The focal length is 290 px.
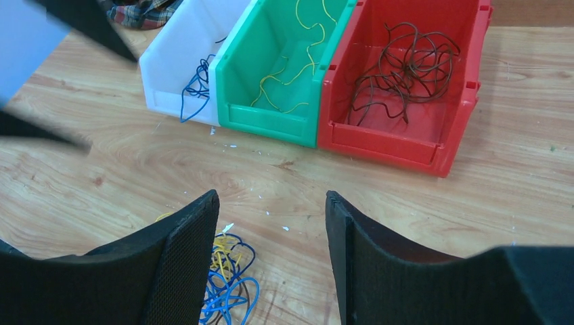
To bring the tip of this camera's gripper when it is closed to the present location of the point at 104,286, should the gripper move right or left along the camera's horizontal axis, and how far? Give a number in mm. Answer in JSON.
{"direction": "left", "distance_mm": 27}

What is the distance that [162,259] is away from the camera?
7.8 cm

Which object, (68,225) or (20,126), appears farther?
(68,225)

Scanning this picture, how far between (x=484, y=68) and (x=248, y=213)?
30.1 cm

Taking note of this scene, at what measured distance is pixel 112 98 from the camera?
47.1 centimetres

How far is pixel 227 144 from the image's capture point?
0.361 meters

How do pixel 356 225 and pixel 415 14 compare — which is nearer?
pixel 356 225

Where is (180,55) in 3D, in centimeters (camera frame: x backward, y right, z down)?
(-40.1, -14.4, -14.6)

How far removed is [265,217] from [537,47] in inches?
13.50

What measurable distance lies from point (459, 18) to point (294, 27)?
19.2 centimetres

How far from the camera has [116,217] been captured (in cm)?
35.6

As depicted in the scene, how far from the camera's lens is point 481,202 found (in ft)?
0.834

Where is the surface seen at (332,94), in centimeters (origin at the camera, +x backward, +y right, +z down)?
(-26.5, 4.3, -6.0)

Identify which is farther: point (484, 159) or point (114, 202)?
point (114, 202)

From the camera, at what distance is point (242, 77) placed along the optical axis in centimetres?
34.2

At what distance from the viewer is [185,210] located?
11.1 cm

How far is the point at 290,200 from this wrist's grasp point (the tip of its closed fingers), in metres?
0.157

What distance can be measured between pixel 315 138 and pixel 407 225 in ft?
0.386

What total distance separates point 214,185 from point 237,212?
0.048 m

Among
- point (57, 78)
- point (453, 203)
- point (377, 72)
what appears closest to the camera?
point (453, 203)

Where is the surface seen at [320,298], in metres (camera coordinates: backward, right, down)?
(-0.253, 0.032, 0.121)

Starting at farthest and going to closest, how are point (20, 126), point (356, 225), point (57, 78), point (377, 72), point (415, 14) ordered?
point (57, 78) → point (377, 72) → point (415, 14) → point (20, 126) → point (356, 225)

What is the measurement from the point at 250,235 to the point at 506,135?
26.7 centimetres

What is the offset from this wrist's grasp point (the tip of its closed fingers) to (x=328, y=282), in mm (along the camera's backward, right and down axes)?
(-108, 45, 89)

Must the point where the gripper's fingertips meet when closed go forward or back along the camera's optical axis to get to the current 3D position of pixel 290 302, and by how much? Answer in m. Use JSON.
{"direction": "forward", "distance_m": 0.109}

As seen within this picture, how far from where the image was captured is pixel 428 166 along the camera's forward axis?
249 mm

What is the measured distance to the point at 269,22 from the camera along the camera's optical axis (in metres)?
0.363
